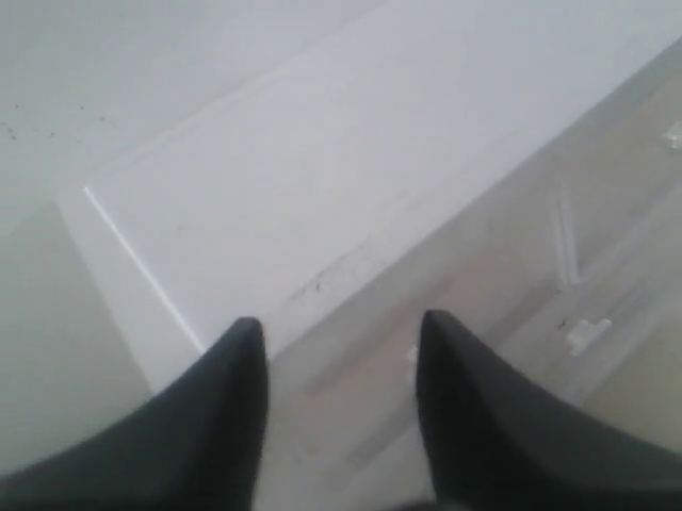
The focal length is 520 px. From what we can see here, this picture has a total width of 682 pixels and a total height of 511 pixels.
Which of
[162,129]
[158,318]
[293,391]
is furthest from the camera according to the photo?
[162,129]

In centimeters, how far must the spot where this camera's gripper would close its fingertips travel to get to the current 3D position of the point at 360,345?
8.2

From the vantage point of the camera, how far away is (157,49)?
0.336 meters

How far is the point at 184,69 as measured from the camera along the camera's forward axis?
34.9 centimetres

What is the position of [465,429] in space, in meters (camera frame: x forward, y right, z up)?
(0.075, 0.018, -0.028)

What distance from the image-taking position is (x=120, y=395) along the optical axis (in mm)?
416

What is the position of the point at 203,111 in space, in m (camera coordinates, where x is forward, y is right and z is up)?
(0.362, -0.093, 0.083)

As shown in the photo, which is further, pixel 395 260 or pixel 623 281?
pixel 623 281

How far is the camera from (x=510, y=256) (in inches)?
8.98

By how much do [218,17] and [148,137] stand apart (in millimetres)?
92

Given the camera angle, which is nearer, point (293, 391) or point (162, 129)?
point (293, 391)

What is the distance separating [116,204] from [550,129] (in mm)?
223

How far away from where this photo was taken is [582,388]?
307mm

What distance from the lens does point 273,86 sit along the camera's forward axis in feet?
1.171

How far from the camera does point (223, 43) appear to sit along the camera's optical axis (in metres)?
0.357

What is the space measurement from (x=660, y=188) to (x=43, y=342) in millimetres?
399

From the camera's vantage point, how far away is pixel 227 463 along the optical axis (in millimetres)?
75

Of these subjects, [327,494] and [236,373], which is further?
[327,494]

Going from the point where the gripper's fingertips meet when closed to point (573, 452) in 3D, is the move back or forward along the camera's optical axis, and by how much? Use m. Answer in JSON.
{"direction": "back", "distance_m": 0.057}

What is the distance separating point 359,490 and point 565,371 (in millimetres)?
131

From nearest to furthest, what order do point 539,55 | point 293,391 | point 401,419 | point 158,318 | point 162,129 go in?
point 293,391
point 158,318
point 401,419
point 539,55
point 162,129

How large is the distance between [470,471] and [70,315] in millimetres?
362

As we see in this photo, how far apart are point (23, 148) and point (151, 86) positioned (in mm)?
84

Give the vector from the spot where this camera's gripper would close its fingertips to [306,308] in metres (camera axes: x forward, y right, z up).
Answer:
(0.050, -0.012, 0.007)

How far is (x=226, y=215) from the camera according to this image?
0.250 metres

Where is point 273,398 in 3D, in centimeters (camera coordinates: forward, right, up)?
(16.4, -2.0, -5.2)

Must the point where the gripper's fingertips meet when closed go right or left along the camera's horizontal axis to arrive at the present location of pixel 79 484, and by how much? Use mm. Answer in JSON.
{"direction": "left", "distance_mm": 28}
